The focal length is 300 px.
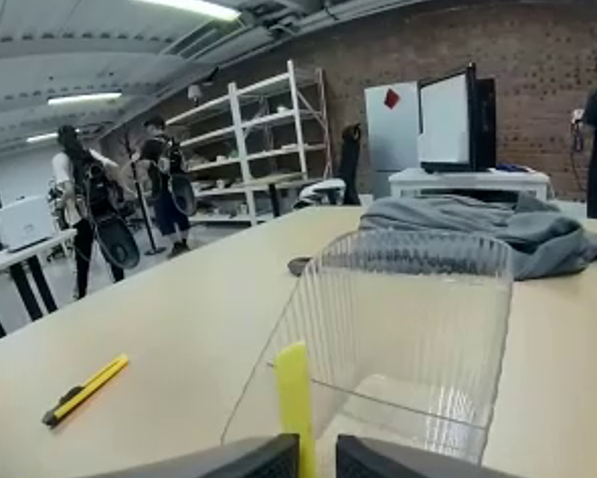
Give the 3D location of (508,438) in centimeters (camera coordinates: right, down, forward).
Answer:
(13.1, 11.9, 13.9)

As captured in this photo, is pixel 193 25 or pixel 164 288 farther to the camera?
pixel 193 25

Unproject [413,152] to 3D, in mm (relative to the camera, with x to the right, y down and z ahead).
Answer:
(1112, -866, 2886)

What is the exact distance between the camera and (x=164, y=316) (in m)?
0.374

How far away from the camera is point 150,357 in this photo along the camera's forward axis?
28.9cm

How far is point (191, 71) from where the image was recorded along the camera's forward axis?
5.088 metres

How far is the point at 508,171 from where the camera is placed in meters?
1.495

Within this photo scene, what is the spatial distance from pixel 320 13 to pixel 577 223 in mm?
4086

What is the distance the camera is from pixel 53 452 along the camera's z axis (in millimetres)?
170

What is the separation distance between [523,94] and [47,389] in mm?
3864

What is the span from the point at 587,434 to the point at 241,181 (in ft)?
16.480

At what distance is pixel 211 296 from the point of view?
1.366ft

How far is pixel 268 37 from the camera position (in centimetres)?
407.6

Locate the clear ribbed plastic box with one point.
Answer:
(423, 312)

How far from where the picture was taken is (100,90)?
5.009 meters

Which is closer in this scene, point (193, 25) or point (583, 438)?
point (583, 438)

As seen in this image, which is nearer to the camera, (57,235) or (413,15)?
(57,235)

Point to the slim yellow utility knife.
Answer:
(292, 414)

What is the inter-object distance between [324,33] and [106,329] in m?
4.474
